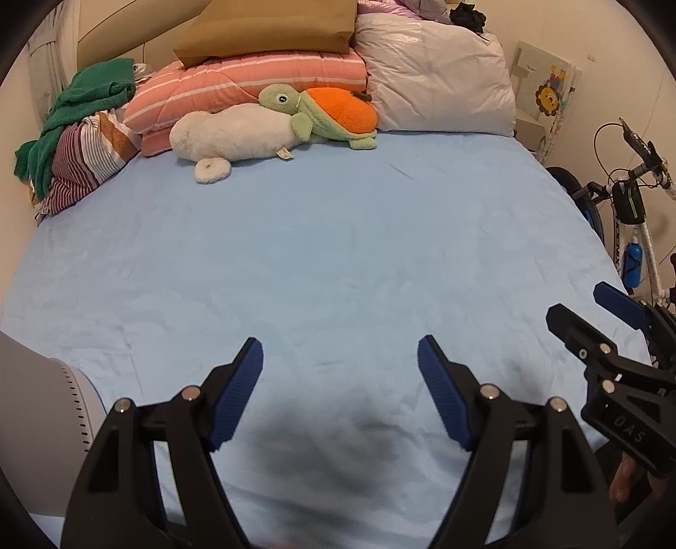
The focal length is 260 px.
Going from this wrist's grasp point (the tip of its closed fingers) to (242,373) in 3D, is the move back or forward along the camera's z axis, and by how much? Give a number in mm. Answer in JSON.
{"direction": "back", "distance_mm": 37}

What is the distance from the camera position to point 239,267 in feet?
1.040

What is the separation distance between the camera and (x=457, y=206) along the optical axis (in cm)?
39.3

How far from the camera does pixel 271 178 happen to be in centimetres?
41.8

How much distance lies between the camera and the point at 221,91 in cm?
41.0

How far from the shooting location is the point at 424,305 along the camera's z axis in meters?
0.294

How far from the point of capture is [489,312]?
0.948 feet

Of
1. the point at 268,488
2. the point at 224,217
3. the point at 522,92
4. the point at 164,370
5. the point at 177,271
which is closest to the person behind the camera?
the point at 268,488

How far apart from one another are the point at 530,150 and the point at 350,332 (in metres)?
1.330

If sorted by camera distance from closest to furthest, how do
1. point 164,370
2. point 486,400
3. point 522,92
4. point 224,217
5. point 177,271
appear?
point 486,400 < point 164,370 < point 177,271 < point 224,217 < point 522,92

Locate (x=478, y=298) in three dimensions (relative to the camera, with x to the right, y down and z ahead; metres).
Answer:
(0.180, 0.031, 0.300)

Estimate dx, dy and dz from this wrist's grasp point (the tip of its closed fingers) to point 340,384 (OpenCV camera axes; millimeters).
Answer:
(1, 75, 113)

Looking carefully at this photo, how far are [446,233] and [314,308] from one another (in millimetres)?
222

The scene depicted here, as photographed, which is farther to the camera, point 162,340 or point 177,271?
point 177,271

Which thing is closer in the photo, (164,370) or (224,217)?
(164,370)

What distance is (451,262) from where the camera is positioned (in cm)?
33.0

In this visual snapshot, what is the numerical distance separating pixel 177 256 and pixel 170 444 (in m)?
0.341

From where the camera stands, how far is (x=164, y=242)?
13.41 inches

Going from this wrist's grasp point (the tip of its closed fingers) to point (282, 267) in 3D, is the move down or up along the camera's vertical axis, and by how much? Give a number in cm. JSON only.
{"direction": "up", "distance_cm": 4.4}

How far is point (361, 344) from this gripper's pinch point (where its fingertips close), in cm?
14.4

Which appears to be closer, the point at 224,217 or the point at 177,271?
the point at 177,271

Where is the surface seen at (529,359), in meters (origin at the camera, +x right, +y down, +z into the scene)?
(0.241, 0.108, 0.251)

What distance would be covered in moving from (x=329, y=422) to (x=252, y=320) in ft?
0.456

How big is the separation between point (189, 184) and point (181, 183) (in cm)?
2.4

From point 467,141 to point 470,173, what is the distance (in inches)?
6.51

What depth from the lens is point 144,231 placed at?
14.08 inches

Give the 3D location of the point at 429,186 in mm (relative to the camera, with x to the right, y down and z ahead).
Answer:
(158, -154, 418)
